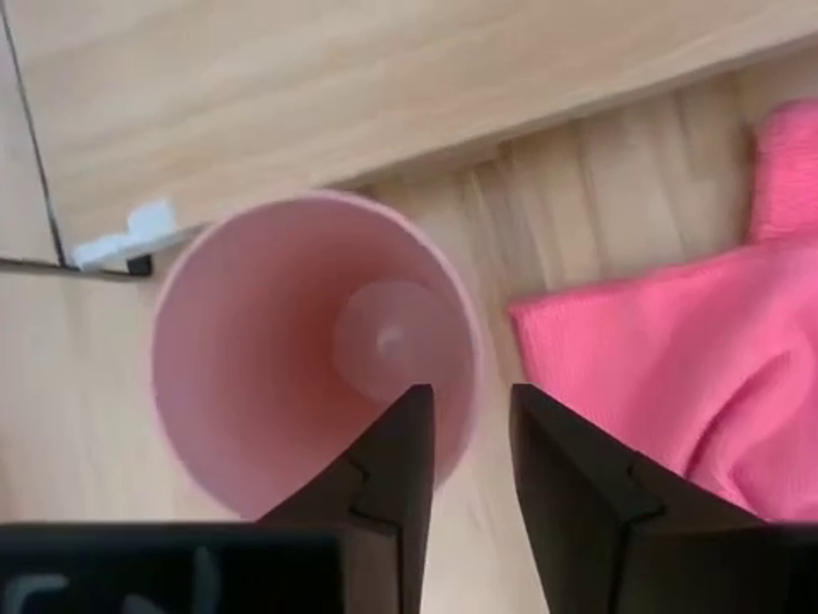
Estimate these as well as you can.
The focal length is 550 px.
Query: Right or left: which way to slide the gripper toward the pink cup?
Result: The answer is left.
Query: What distance is the pink cup from the camera at, in centimetres?
Result: I'd say 20.7 cm.
Query: I'm aiming for the pink cloth at (769, 364): left or right from here?
Result: Right.
Query: What forward distance along the gripper's axis separates the fingertips from the pink cloth at (769, 364), in centimetres?
Result: 8.1 cm ahead.
